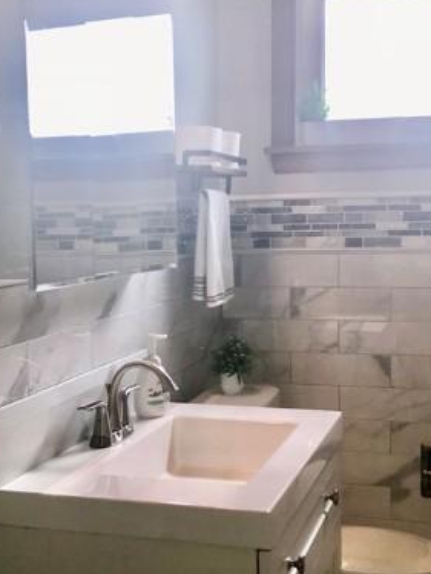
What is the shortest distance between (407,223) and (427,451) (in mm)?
749

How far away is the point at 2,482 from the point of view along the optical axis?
163cm

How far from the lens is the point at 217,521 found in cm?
151

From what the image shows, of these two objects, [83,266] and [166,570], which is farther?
[83,266]

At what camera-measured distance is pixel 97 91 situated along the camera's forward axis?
2.08 meters

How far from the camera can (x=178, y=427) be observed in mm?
2248

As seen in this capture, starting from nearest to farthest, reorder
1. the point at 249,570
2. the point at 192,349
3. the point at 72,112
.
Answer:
the point at 249,570 < the point at 72,112 < the point at 192,349

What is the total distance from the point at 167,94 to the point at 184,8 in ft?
1.29

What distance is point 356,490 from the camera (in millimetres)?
3031

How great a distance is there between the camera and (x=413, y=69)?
3039 millimetres

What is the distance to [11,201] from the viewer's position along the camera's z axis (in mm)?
1704

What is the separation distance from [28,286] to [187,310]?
1089 millimetres

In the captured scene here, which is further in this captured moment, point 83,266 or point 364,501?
point 364,501

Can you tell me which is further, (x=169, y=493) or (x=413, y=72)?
(x=413, y=72)

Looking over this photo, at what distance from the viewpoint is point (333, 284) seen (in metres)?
3.05

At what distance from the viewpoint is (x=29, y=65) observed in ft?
5.84

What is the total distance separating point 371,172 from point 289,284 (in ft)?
1.52

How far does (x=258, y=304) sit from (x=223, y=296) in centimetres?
38

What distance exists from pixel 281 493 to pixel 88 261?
0.72 meters

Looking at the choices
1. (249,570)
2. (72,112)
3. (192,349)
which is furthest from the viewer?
(192,349)

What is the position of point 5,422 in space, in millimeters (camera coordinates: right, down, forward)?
(-390, 252, 1640)

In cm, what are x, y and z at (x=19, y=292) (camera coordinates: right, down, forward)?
(-38, 1, 172)

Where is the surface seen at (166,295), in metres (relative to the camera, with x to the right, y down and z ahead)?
(-0.14, 0.02, 2.60)
